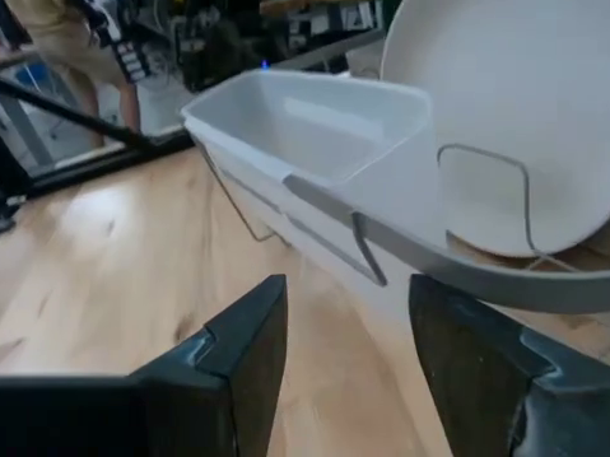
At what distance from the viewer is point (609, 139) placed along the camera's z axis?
22.1 centimetres

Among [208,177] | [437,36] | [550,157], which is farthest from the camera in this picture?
[208,177]

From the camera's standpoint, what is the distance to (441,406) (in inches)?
3.64

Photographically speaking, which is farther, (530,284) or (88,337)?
(88,337)

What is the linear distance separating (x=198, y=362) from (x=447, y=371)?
52mm

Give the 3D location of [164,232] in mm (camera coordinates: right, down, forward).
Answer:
(-153, 4, 458)

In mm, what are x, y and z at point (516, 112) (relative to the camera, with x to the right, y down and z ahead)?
(137, -75, 265)

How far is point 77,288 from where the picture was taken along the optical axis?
410mm

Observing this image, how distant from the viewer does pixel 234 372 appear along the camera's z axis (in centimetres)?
6.1

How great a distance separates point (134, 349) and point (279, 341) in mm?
269

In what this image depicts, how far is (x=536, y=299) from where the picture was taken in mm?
87

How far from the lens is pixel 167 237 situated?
1.463ft

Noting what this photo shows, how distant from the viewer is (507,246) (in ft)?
0.899

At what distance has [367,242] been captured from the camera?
116 millimetres

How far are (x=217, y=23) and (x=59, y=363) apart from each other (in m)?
0.389

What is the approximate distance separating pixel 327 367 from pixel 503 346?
20.7 cm

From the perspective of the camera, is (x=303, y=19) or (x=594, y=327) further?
(x=303, y=19)

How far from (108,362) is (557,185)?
1.092 ft

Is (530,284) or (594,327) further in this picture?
(594,327)

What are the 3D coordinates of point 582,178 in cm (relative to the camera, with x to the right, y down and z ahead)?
(16.1, -2.9, 23.5)

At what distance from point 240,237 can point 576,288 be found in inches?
13.67

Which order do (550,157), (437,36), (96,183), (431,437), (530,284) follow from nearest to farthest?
(530,284)
(431,437)
(550,157)
(437,36)
(96,183)

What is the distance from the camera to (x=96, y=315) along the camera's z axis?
1.195 ft
